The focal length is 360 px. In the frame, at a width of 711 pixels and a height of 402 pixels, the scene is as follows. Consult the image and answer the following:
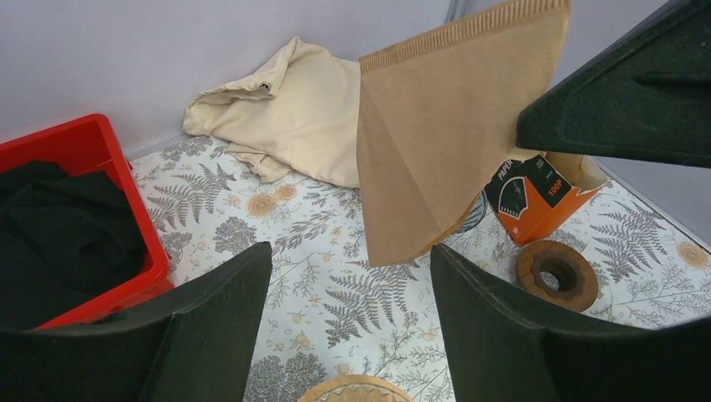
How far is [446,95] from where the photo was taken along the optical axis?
141 millimetres

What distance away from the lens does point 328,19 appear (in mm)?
615

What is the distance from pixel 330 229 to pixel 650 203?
50.4 centimetres

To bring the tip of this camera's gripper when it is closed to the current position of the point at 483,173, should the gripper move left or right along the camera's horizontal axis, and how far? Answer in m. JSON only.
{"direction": "right", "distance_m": 0.047}

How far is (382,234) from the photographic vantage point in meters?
0.176

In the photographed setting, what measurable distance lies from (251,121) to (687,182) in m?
0.677

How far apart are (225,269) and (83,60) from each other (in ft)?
1.644

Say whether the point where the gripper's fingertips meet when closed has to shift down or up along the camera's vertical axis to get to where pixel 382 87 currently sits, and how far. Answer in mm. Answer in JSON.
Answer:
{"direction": "up", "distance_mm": 75}

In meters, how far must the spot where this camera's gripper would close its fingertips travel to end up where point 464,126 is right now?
0.065

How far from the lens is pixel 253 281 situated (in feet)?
0.407

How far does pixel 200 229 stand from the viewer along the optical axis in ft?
1.629

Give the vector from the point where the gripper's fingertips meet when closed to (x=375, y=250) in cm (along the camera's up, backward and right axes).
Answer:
(-0.4, -3.3, 1.1)

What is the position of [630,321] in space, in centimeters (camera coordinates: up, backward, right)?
(-14.8, -45.2, 34.7)

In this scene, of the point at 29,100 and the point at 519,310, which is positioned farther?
the point at 29,100

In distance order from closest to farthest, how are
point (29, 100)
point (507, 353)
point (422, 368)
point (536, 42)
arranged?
1. point (507, 353)
2. point (536, 42)
3. point (422, 368)
4. point (29, 100)

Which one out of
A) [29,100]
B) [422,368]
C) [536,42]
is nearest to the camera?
[536,42]

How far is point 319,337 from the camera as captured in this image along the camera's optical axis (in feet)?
1.394

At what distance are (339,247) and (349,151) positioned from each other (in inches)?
5.91

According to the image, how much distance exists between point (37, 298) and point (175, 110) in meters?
0.322

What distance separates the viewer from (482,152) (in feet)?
0.421

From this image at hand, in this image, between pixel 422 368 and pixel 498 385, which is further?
pixel 422 368

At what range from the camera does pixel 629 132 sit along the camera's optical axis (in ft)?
0.353

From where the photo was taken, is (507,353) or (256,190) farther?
(256,190)

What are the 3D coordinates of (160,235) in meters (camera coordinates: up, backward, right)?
(-0.042, -0.487, -0.267)

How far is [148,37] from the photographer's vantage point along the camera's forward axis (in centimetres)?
47.5

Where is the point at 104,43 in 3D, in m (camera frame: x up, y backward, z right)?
(0.205, -0.450, -0.320)

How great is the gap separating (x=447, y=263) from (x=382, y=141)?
0.072m
